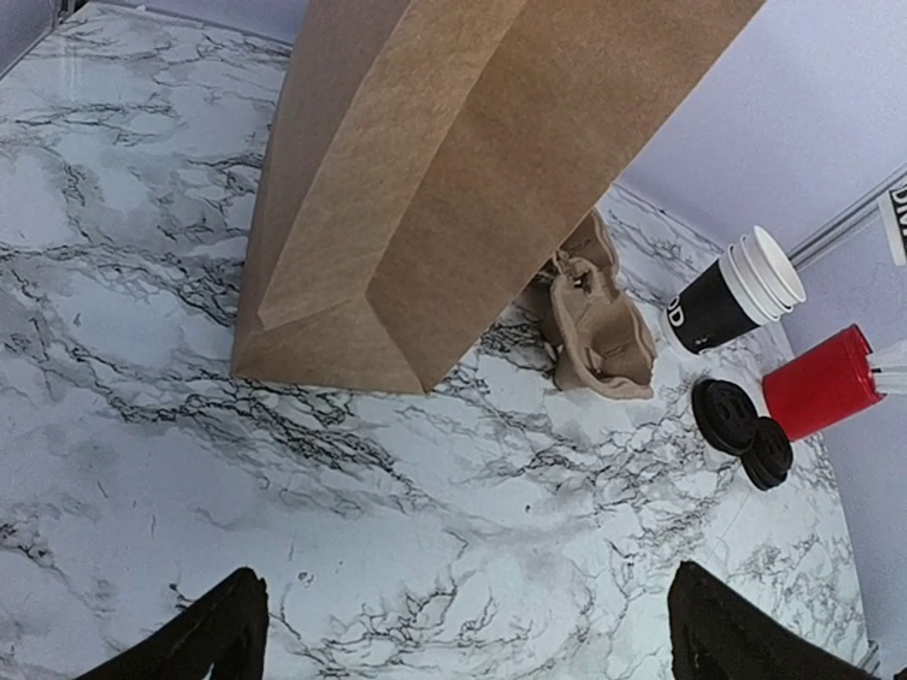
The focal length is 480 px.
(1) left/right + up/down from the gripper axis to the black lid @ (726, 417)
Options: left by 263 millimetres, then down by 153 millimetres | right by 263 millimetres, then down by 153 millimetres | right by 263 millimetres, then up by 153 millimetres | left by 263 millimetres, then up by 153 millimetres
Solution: right by 263 millimetres, then down by 153 millimetres
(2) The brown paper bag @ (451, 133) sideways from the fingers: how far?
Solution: Left by 5 millimetres
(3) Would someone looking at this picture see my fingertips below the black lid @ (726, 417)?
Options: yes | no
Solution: yes
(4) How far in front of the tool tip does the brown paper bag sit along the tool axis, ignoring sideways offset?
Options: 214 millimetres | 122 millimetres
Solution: 122 millimetres
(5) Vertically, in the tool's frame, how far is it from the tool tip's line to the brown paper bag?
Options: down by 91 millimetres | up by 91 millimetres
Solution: up by 91 millimetres
